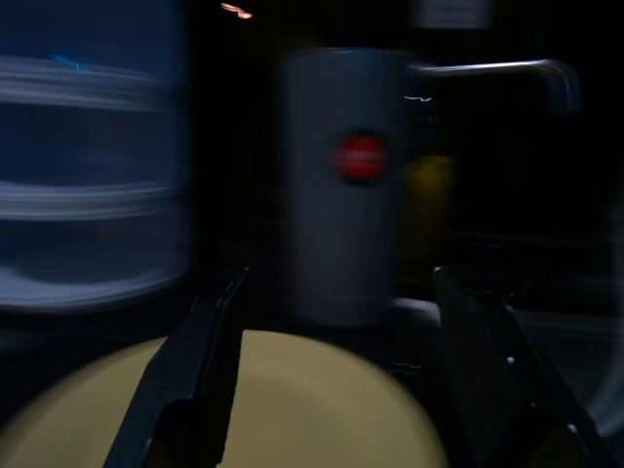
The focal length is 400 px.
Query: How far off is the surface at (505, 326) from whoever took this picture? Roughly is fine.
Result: 8 centimetres.
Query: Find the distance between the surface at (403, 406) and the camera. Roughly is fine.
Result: 25 centimetres.
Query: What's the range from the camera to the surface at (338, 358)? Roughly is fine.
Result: 29 centimetres.
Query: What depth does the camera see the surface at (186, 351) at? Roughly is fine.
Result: 7 centimetres.
